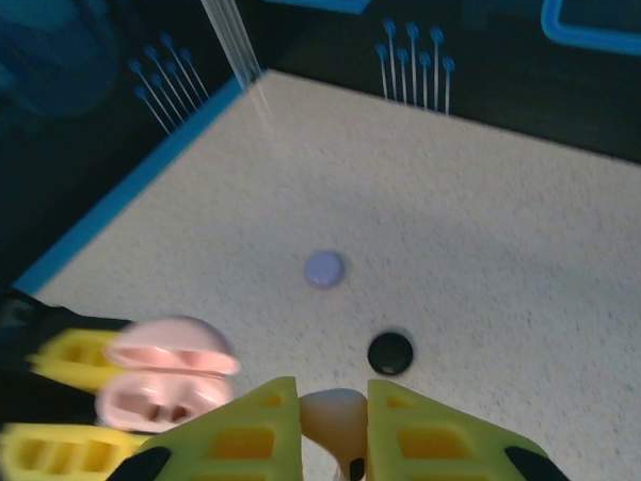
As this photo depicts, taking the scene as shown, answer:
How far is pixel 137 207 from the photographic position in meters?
0.691

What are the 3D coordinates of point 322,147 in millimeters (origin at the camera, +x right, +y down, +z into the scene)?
(3, -148, 670)

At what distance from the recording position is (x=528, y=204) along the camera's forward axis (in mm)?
524

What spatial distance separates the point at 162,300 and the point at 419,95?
49.2cm

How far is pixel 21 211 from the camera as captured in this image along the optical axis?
2.109 ft

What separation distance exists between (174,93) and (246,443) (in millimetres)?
807

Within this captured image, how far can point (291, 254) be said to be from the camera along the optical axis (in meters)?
0.565

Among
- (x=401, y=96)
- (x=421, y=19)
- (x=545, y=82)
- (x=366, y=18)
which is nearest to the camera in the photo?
(x=545, y=82)

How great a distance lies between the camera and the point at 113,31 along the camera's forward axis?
0.649m

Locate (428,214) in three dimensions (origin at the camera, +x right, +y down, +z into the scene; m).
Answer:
(0.142, -0.034, 0.550)

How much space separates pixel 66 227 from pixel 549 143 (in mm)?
768

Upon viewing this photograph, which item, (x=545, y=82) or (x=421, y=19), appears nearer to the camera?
(x=545, y=82)

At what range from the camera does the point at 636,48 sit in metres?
0.434

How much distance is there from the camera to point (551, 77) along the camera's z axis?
0.510 meters

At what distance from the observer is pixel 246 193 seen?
65.0cm

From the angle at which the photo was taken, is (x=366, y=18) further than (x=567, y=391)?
Yes

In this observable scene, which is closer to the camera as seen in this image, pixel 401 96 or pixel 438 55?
pixel 438 55

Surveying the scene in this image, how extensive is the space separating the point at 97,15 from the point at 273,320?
1.712 feet

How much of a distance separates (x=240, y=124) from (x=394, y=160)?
299mm

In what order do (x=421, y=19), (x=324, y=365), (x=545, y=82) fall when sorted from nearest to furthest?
(x=324, y=365) < (x=545, y=82) < (x=421, y=19)

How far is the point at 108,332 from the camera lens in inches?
6.89

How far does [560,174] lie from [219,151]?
52.6cm

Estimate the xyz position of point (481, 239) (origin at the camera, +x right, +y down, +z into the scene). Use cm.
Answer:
(19.9, -0.1, 51.1)
